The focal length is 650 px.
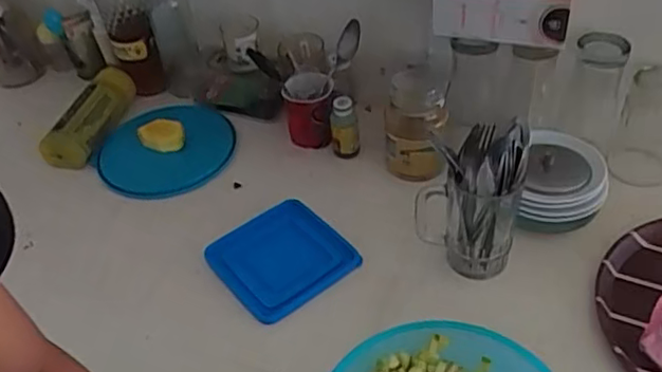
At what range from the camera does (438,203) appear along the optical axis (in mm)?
682

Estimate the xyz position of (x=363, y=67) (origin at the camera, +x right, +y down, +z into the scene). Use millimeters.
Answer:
(45, -164, 899)

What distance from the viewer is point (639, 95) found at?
76.5 cm

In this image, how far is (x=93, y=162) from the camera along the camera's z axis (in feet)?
2.95

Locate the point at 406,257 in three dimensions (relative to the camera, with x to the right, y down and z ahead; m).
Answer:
(0.086, 0.082, 0.743)

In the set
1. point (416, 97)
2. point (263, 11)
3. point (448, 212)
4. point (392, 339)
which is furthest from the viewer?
point (263, 11)

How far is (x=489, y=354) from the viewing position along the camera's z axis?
0.55 m

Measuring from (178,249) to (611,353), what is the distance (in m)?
0.50

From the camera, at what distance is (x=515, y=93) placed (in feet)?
2.64

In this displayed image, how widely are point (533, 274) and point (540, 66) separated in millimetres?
241

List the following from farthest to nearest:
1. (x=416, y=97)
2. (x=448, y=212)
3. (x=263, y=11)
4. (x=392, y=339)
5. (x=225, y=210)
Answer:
1. (x=263, y=11)
2. (x=225, y=210)
3. (x=416, y=97)
4. (x=448, y=212)
5. (x=392, y=339)

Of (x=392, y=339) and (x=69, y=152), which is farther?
(x=69, y=152)

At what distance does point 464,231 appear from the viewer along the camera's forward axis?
27.31 inches

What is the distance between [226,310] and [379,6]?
0.41 meters

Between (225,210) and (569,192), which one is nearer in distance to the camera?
(569,192)

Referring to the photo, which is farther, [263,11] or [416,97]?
[263,11]

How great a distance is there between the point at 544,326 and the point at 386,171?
284 millimetres

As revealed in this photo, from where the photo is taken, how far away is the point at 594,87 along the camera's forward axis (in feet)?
2.46

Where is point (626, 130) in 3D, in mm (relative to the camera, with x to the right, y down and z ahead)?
(369, -69, 812)

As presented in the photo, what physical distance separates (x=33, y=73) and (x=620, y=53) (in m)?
0.90

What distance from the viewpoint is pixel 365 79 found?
0.91 metres

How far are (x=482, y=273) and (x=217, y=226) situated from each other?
0.34 m

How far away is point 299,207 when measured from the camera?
2.633 feet
